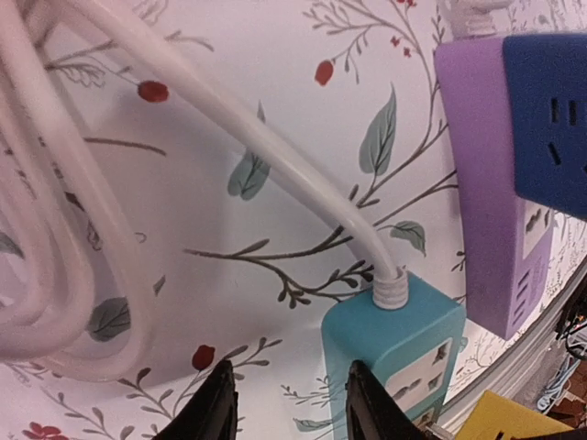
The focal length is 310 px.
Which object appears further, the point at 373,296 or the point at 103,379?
the point at 373,296

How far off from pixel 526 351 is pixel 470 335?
20.3 cm

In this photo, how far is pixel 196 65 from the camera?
7.2 centimetres

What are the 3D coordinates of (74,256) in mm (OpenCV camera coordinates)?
(-59, 11, 72)

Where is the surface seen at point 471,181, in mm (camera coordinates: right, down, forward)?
(76, -14, 116)

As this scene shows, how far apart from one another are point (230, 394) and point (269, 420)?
0.165 ft

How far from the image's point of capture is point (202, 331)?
94 millimetres

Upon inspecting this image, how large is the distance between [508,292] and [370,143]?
4.03 inches

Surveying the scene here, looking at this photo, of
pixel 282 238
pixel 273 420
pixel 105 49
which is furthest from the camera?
pixel 273 420

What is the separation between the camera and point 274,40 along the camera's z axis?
78 millimetres

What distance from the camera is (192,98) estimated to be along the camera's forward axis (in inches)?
2.88

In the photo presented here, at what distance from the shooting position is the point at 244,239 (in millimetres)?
92

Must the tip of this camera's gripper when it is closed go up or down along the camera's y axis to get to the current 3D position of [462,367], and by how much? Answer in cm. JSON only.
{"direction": "down", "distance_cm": 6.0}

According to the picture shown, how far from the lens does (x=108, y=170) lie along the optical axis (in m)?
0.071

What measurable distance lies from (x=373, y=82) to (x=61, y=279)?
0.374 feet

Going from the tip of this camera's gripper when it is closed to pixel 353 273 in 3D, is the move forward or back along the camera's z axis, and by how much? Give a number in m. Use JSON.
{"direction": "forward", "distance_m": 0.020}

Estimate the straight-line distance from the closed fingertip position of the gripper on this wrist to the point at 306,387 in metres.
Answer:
0.037

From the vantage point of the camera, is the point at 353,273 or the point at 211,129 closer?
the point at 211,129

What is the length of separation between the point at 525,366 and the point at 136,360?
43.3 centimetres

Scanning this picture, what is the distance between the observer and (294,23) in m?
0.079

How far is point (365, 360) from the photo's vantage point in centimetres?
8.9

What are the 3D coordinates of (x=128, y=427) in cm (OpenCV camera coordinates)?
(-6.3, 8.3, 9.2)

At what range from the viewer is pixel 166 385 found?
0.094m

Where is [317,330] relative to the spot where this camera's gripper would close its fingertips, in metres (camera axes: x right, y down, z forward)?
(0.010, -0.008, 0.021)

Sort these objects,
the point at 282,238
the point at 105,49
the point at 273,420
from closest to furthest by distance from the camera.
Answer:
the point at 105,49, the point at 282,238, the point at 273,420

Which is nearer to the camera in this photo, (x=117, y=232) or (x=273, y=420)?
(x=117, y=232)

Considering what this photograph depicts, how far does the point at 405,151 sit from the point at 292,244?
0.054 m
